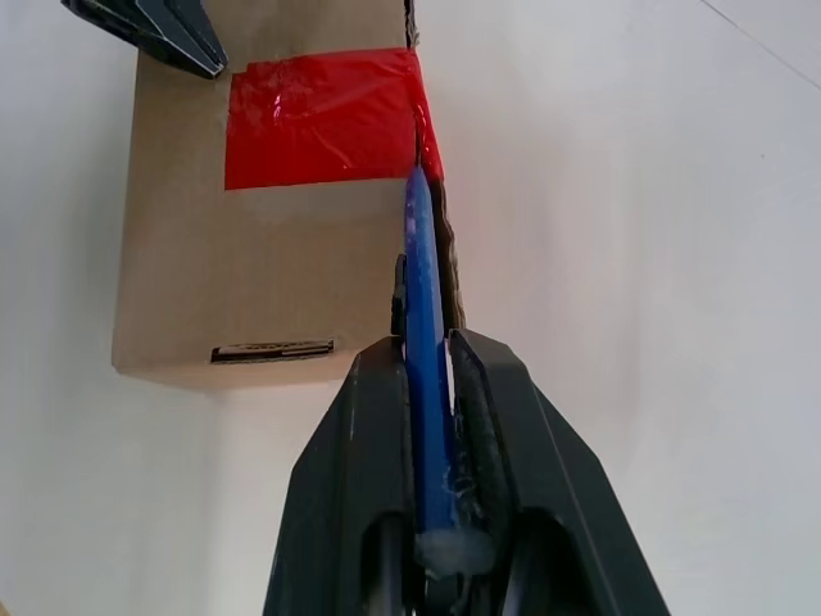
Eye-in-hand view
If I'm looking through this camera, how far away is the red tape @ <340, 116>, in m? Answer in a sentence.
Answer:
The red tape @ <340, 116> has a depth from the camera of 0.148 m.
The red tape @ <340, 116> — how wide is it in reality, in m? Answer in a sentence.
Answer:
A grasp on the red tape @ <340, 116> requires a jaw opening of about 0.059 m.
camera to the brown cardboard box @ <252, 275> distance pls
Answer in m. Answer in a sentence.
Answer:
In camera coordinates, the brown cardboard box @ <252, 275> has a depth of 0.136 m.
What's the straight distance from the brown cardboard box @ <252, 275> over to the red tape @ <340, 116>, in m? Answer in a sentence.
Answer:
From the brown cardboard box @ <252, 275> to the red tape @ <340, 116> it is 0.053 m.
